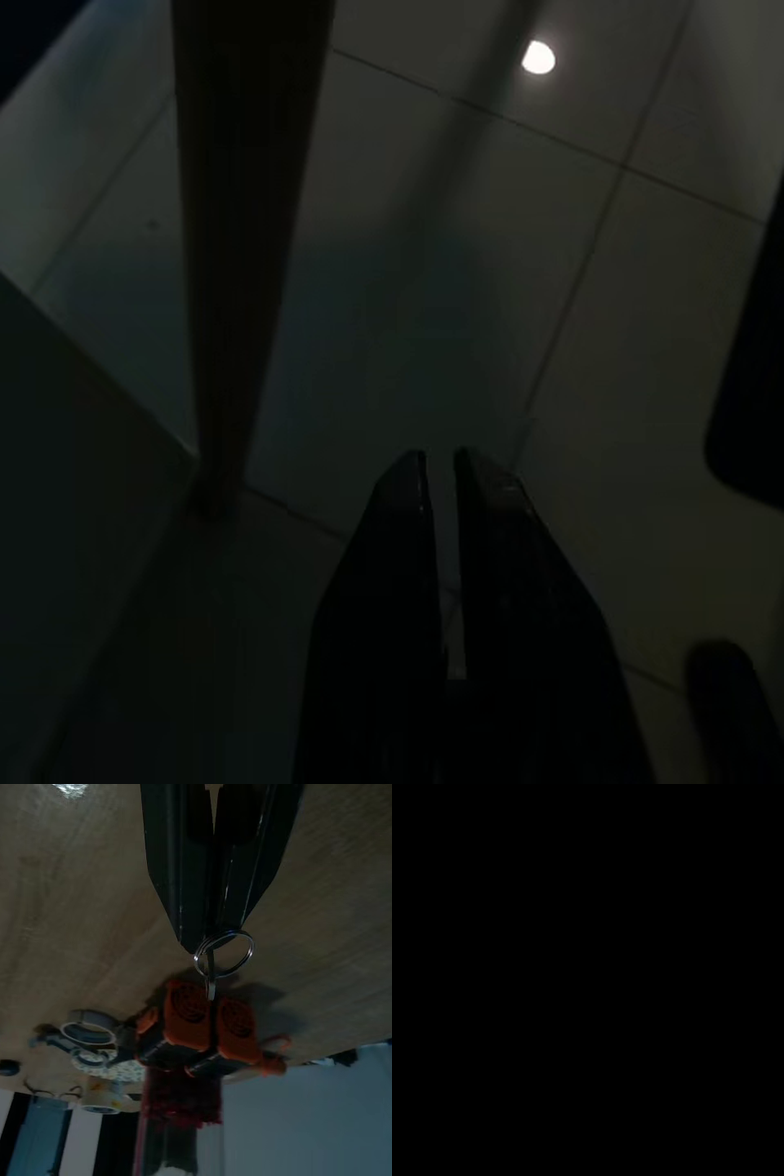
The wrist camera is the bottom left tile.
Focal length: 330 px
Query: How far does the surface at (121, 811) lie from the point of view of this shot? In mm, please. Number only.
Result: 208
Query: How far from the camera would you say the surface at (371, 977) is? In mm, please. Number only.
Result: 369
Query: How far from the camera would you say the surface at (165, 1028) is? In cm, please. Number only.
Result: 33.3
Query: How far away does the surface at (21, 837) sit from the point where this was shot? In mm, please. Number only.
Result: 224
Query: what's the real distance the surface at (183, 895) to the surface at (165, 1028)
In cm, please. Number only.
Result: 26.7
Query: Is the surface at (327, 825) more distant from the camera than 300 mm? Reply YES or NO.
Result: NO
